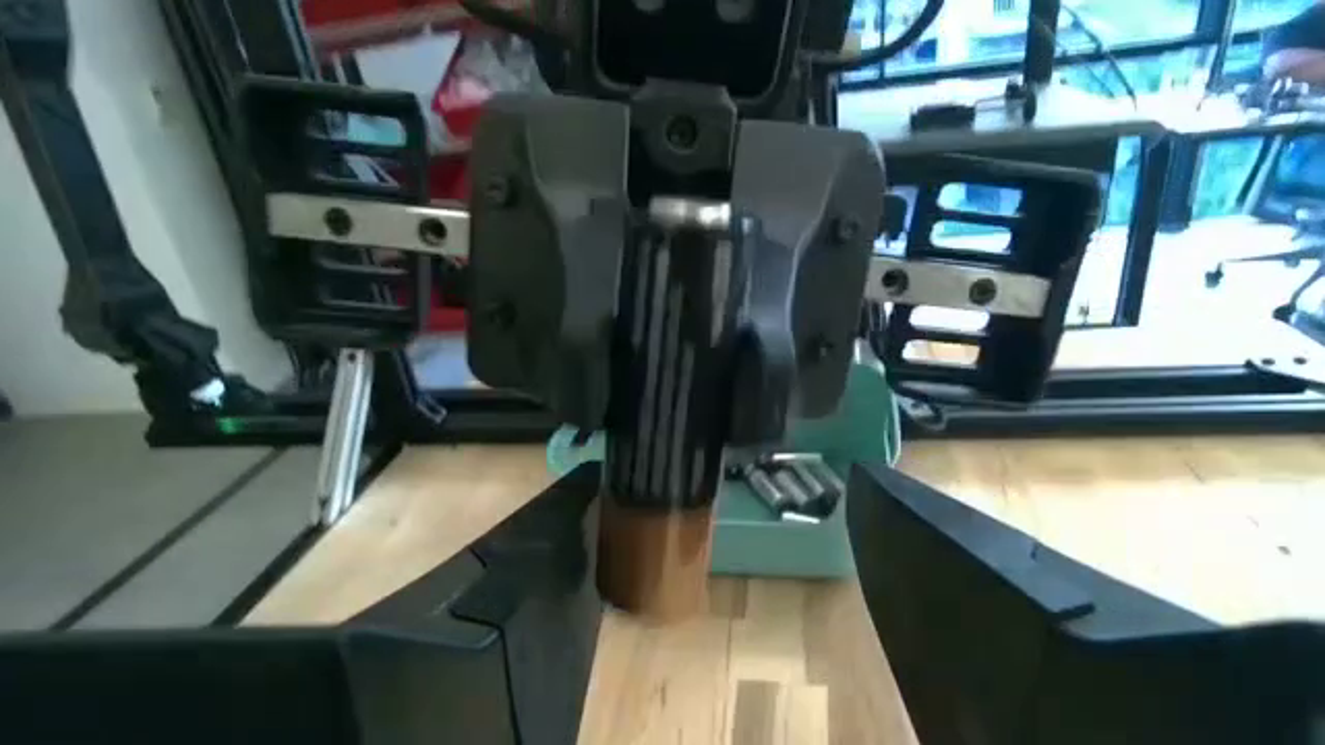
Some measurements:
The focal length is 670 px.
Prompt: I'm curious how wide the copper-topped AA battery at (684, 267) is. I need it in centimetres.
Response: 1.3 centimeters

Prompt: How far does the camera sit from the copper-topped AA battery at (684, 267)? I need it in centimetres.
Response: 7.0 centimeters

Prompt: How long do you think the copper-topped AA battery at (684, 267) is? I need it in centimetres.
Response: 4.8 centimeters

